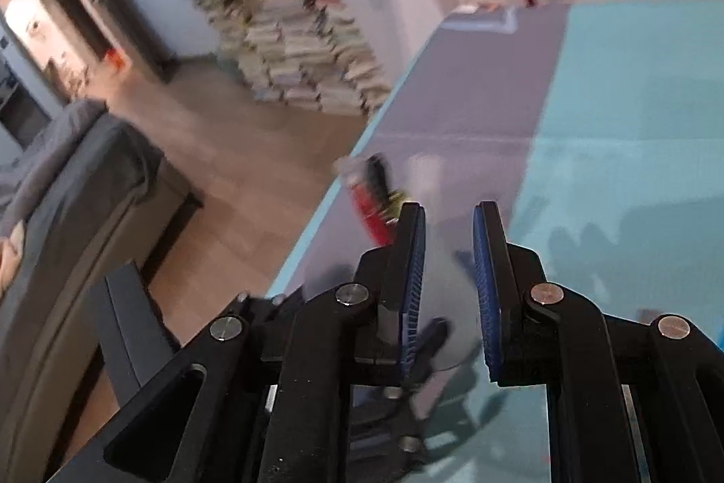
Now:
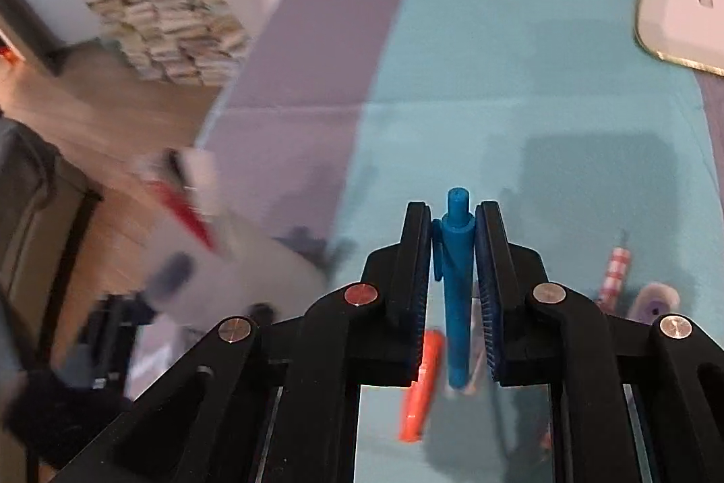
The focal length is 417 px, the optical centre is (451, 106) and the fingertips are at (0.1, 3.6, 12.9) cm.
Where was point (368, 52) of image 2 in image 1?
[533, 88]
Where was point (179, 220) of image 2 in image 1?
[366, 227]
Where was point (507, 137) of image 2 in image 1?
[666, 175]
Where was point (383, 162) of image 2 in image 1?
[551, 194]
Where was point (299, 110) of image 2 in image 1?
[464, 138]
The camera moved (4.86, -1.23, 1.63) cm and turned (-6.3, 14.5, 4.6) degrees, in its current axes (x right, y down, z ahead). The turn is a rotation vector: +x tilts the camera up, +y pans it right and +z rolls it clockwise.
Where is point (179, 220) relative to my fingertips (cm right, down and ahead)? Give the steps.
Same point in image 1: (366, 227)
Lens distortion: too large to triangulate
Depth ≈ 16.7 cm
Right of the camera ≈ -13.3 cm
Down from the camera ≈ 5.6 cm
From the fingertips = (right, down, depth) - fingertips = (-13.3, 5.6, 16.7) - (0.1, 3.6, 12.9) = (-13.4, 2.0, 3.8) cm
Would the fingertips close on that exact spot? no
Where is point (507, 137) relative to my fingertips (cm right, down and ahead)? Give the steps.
Same point in image 1: (666, 175)
Lens distortion: too large to triangulate
Depth ≈ 27.7 cm
Right of the camera = (x - centre x) × depth / focal length = (507 - 451) × 27.7 / 417 = 3.7 cm
Down from the camera = (y - centre y) × depth / focal length = (137 - 106) × 27.7 / 417 = 2.1 cm
From the fingertips = (right, down, depth) - fingertips = (3.7, 2.1, 27.7) - (0.1, 3.6, 12.9) = (3.6, -1.5, 14.8) cm
Would the fingertips close on that exact spot? no
